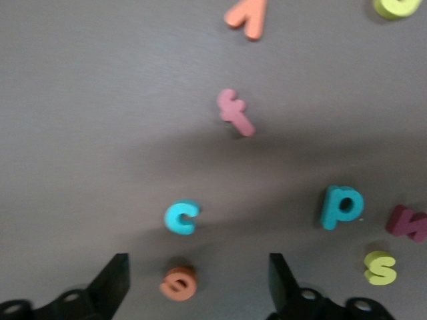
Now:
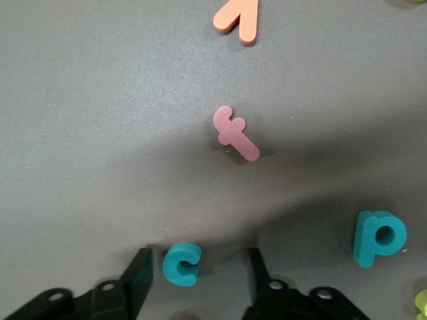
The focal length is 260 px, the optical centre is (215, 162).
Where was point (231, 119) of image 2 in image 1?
[233, 100]
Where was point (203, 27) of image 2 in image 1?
[217, 21]
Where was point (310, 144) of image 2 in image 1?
[295, 127]
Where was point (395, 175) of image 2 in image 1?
[360, 158]
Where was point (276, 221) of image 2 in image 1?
[262, 187]
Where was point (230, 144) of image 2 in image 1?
[230, 121]
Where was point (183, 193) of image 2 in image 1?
[188, 159]
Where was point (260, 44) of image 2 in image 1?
[262, 41]
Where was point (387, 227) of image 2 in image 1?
[349, 199]
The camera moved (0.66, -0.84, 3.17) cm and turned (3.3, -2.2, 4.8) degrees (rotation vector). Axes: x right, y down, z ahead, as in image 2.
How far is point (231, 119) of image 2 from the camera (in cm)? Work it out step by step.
In image 1: (233, 100)
Lens distortion: small
With the camera's turn undone = (233, 100) rotated by (-3.3, 2.2, -4.8) degrees = (238, 114)
Parallax in x = 238 - 231 = 7 px, too small to triangulate
Depth by eye: about 14.1 cm
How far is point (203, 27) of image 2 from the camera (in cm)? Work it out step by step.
In image 1: (217, 21)
Lens distortion: small
With the camera's turn undone = (217, 21) rotated by (-3.3, 2.2, -4.8) degrees = (216, 40)
Parallax in x = 216 - 203 = 13 px
Pixels from centre = 216 - 215 = 1 px
Depth = (focal length * move right - pixels from centre * move ahead) / parallax = (260 * 0.66 - 1 * 3.17) / 13 = (171.6 - 3.17) / 13 = 168.43 / 13 = 13.0 cm
